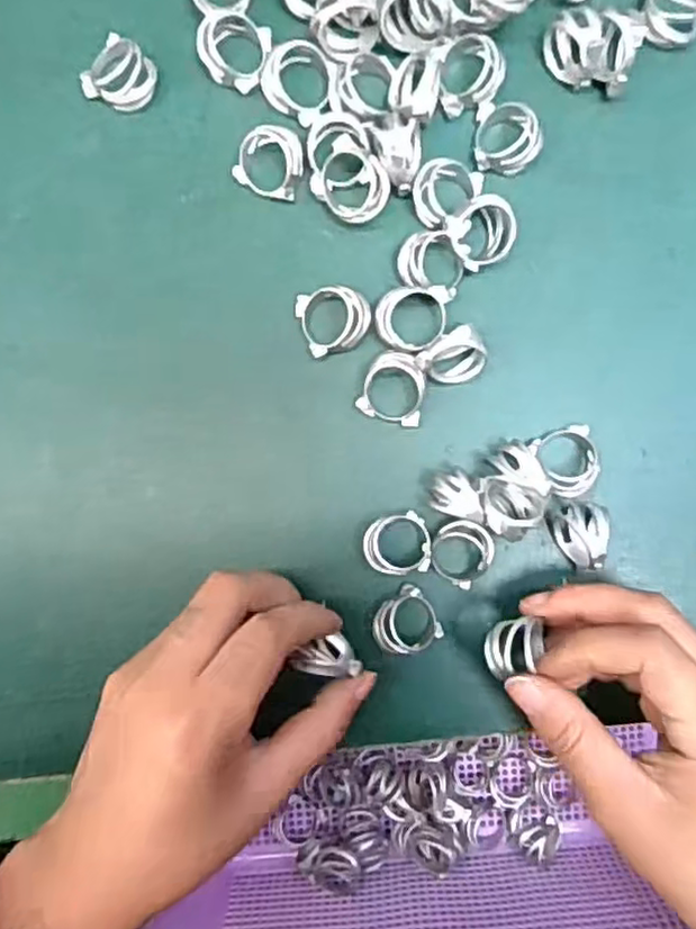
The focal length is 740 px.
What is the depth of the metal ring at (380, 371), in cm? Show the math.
Edge pixels: (403, 352), (384, 422)
Actual span ~ 2.7 cm
Apparent span = sqrt((403 - 384)**2 + (422 - 352)**2) = 73 px
Distance from the camera = focal length * actual span / apparent span = 740 * 2.7 / 73 = 27.4 cm
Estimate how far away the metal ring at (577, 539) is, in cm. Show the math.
Edge pixels: (578, 499), (578, 571)
Actual span ~ 2.6 cm
Apparent span = 571 - 499 = 72 px
Distance from the camera = focal length * actual span / apparent span = 740 * 2.6 / 72 = 26.7 cm
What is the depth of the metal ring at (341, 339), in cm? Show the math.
Edge pixels: (301, 330), (371, 307)
Actual span ~ 2.7 cm
Apparent span = sqrt((371 - 301)**2 + (330 - 307)**2) = 74 px
Distance from the camera = focal length * actual span / apparent span = 740 * 2.7 / 74 = 27.0 cm
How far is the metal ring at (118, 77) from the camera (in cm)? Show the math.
Edge pixels: (132, 40), (89, 100)
Actual span ~ 2.6 cm
Apparent span = sqrt((132 - 89)**2 + (100 - 40)**2) = 74 px
Distance from the camera = focal length * actual span / apparent span = 740 * 2.6 / 74 = 26.0 cm
